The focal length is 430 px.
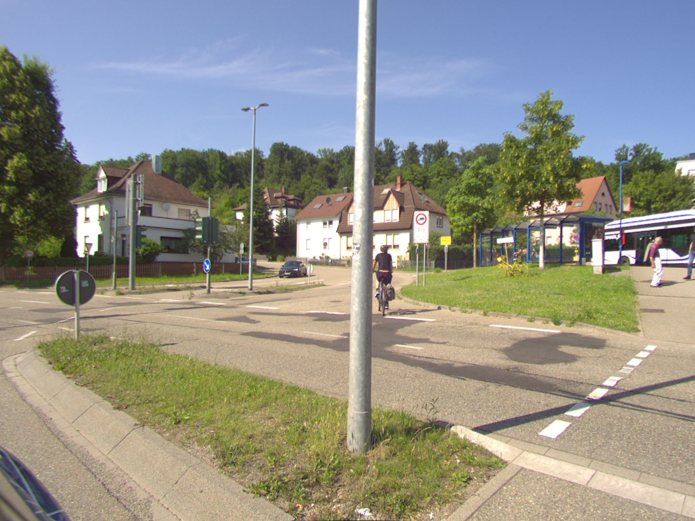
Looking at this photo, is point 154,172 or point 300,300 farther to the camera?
point 154,172

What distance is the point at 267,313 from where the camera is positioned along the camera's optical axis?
12972 mm

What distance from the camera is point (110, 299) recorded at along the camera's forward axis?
19832mm

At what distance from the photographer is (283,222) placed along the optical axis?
7943 centimetres

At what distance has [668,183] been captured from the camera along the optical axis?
37.0 m

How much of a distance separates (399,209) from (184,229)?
25.4m

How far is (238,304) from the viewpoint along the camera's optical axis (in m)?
15.7

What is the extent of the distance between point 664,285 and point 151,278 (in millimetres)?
33306

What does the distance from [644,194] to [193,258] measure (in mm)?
41570

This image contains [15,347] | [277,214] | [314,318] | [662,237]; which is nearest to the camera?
[15,347]

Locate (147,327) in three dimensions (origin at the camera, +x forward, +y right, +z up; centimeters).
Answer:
(1008, -457, -148)

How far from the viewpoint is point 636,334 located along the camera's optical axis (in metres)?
7.83

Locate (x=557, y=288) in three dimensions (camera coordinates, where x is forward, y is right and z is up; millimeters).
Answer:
(13483, 6650, -857)

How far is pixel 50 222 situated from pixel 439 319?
3462 cm

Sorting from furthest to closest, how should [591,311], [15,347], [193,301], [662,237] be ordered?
[193,301] > [662,237] > [591,311] > [15,347]

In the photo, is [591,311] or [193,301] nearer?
[591,311]

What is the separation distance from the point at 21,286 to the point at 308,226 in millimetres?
37506

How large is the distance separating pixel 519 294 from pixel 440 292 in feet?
11.1

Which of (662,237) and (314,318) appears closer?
(314,318)

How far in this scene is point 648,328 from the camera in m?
8.26

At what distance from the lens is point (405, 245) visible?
52.7 m

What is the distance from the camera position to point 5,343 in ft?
27.4

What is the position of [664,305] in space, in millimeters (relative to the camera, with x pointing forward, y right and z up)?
(10326, 7765, -1069)
